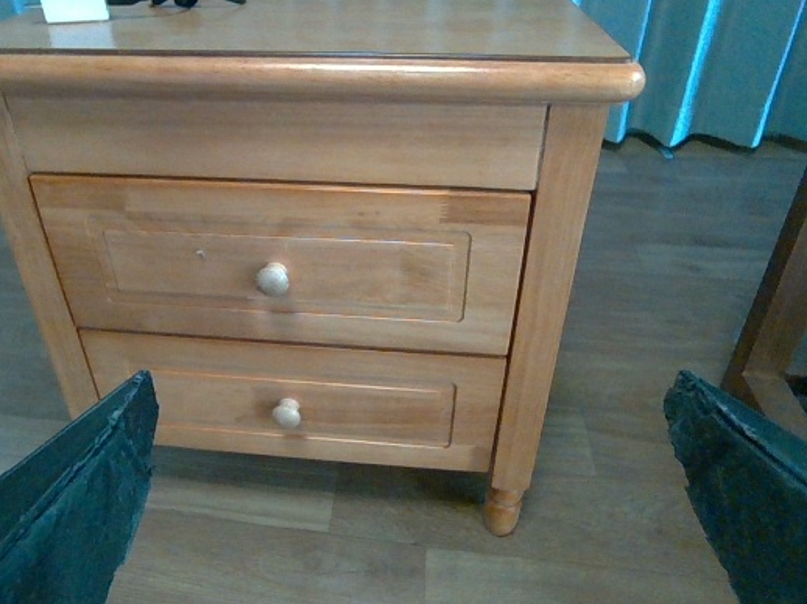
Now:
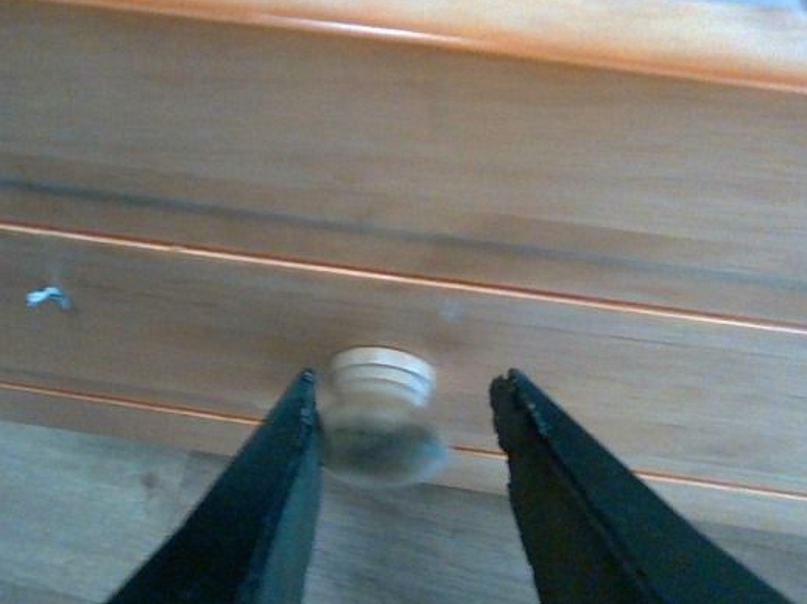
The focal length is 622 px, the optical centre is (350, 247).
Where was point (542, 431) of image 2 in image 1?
on the gripper
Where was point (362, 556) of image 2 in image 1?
out of view
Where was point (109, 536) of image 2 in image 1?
out of view
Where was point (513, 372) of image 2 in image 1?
on the gripper
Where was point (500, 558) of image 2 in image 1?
out of view
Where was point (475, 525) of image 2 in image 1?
out of view
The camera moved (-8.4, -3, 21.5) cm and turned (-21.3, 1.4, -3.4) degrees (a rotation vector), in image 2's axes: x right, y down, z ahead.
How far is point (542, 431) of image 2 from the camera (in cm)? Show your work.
In image 1: it moves with the camera, so can't triangulate
Estimated depth ≈ 8.0 cm
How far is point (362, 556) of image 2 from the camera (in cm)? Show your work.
In image 1: out of view, so can't triangulate
Estimated depth ≈ 39.2 cm
